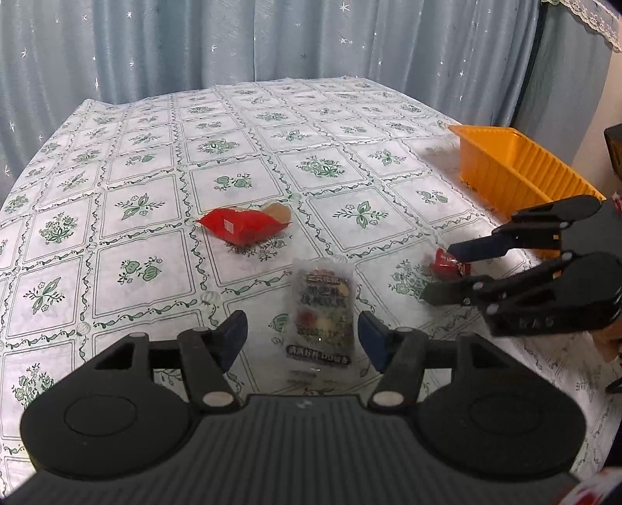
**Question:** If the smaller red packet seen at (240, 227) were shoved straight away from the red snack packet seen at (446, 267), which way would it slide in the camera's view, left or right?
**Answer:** Left

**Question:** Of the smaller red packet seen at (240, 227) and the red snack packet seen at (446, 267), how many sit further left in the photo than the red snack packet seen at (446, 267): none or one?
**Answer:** One

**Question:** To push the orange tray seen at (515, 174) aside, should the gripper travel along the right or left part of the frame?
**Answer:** Right

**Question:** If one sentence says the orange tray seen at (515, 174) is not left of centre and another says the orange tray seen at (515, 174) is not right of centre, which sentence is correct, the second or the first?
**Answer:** The first

